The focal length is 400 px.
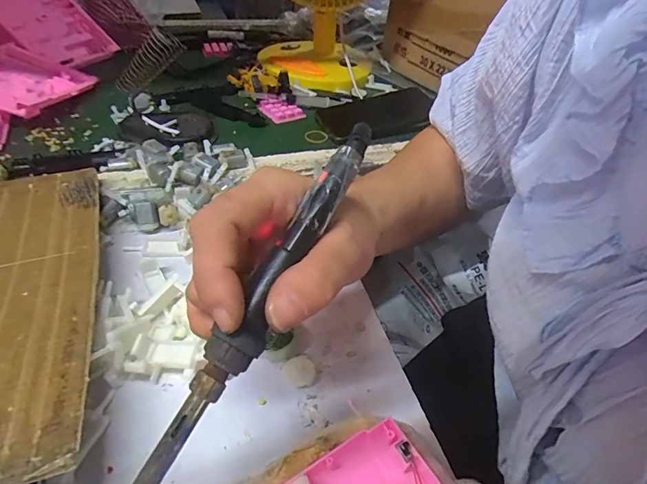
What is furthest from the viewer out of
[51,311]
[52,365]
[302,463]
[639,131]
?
[51,311]

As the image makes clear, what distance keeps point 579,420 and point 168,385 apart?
24.6 cm

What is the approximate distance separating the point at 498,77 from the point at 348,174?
12.5 centimetres

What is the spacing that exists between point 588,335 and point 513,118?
133mm

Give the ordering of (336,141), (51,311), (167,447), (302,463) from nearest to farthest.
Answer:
(167,447) < (302,463) < (51,311) < (336,141)

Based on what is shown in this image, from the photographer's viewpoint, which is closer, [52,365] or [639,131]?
[639,131]

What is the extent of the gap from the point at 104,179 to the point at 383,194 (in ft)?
1.019

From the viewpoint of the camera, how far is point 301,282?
161 mm

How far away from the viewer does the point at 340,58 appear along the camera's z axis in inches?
27.00

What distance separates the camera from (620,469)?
7.57 inches

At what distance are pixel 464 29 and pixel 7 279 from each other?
642mm

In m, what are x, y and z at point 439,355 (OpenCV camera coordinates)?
(0.135, 0.132, 0.468)

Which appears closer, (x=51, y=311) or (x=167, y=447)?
(x=167, y=447)

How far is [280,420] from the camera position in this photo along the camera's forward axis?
26.2 centimetres

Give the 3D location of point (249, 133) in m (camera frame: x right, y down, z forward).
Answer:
(-0.099, -0.146, 0.541)

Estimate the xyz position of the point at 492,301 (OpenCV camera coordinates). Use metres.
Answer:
(0.108, 0.038, 0.259)

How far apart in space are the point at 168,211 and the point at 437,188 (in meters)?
0.242

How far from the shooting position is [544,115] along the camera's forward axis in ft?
0.742

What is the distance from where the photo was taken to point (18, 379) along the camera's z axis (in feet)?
0.729

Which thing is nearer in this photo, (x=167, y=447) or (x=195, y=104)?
(x=167, y=447)

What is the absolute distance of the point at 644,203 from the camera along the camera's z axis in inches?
6.89

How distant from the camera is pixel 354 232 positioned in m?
0.196

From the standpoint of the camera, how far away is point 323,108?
571 millimetres
